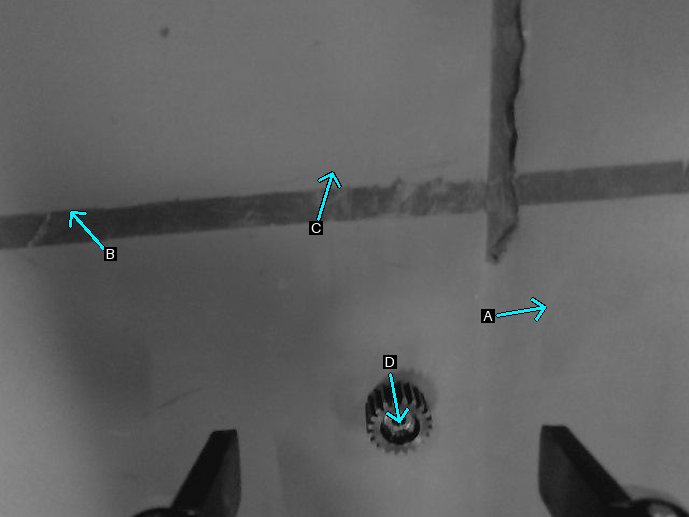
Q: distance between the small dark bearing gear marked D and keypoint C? Approx. 86mm
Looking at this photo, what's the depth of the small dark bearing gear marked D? Approx. 169mm
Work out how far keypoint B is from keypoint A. Approx. 151mm
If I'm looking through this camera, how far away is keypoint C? Approx. 148mm
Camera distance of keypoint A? Approx. 164mm
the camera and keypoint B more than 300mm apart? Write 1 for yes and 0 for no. 0
